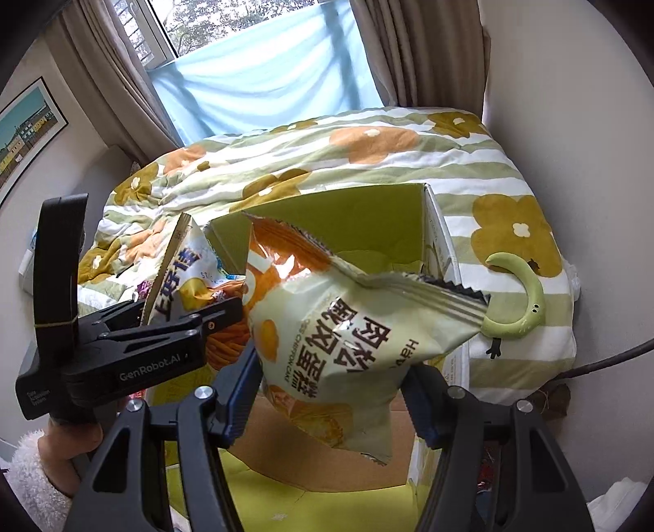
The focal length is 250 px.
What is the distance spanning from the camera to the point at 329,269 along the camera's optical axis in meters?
0.087

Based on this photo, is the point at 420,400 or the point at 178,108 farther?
the point at 178,108

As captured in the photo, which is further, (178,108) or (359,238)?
(178,108)

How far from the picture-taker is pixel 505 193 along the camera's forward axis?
1.567 ft

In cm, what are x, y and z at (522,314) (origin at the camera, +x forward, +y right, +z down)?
(35.3, 35.5, 6.3)

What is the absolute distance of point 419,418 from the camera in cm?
7.5

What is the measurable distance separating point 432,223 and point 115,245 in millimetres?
1129

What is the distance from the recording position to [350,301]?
3.09 inches

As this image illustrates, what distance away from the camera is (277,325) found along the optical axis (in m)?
0.086

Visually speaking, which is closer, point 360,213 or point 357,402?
point 357,402

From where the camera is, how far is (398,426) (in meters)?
0.193

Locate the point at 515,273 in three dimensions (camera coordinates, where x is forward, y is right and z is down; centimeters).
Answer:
(38.8, 36.4, -1.0)

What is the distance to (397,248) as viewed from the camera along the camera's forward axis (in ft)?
0.815

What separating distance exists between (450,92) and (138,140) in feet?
5.342

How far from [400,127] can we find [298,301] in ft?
2.670

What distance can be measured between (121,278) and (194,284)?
2.907 feet

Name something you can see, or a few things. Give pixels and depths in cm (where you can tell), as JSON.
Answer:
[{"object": "green hook-shaped toy", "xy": [531, 295], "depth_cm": 34.9}, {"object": "white fleece sleeve", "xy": [37, 471]}]

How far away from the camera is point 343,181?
0.644 m
